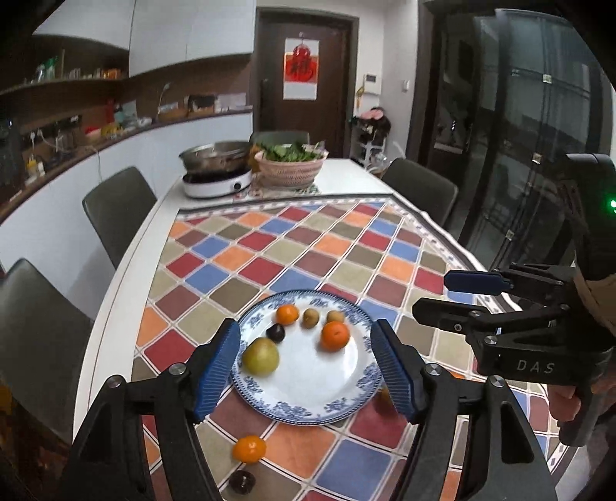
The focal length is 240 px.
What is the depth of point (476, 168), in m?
1.193
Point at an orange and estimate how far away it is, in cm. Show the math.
Location: (334, 334)
Opposite edges: (333, 351), (338, 321)
Size in pixels = √((338 − 333)² + (351 − 321)²) = 30 px
Actual size ≈ 4.1 cm
Distance = focal length × actual size / size in pixels = 240 × 4.1 / 30 = 32.8 cm
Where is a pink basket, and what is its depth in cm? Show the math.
Location: (292, 174)
Opposite edges: (259, 169), (320, 169)
Size in pixels = 320 − 259 = 61 px
Actual size ≈ 19.8 cm
Distance = focal length × actual size / size in pixels = 240 × 19.8 / 61 = 77.9 cm
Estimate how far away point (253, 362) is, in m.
0.259
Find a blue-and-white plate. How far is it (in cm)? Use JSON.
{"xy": [315, 387], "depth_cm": 27.2}
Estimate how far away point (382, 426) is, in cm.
22.8
